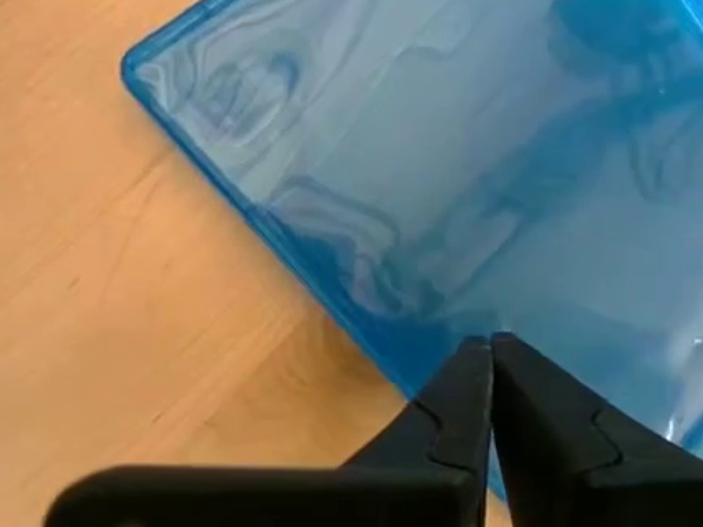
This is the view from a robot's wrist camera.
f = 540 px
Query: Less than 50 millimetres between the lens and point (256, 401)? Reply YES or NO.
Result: NO.
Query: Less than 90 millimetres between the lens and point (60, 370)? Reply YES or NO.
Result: NO.
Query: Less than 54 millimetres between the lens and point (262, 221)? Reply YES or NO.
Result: NO.
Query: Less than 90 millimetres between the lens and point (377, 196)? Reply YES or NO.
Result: NO.
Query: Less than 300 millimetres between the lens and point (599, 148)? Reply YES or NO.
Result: YES.
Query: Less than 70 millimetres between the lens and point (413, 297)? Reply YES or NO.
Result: NO.
